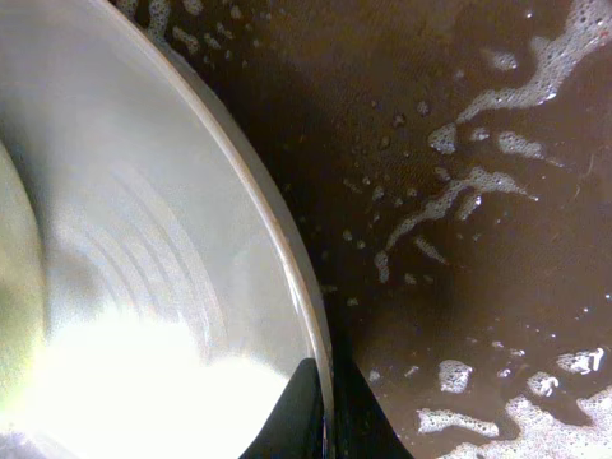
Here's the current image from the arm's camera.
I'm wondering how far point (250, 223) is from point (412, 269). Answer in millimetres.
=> ~36 millimeters
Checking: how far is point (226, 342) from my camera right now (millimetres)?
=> ~107 millimeters
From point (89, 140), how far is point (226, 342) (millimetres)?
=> ~60 millimeters
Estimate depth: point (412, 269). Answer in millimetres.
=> ~83 millimeters
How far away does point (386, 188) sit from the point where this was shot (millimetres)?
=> ~79 millimeters
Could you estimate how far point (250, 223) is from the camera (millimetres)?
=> ~92 millimeters
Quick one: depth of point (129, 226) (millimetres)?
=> ~108 millimeters
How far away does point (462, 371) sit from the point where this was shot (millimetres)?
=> ~86 millimeters
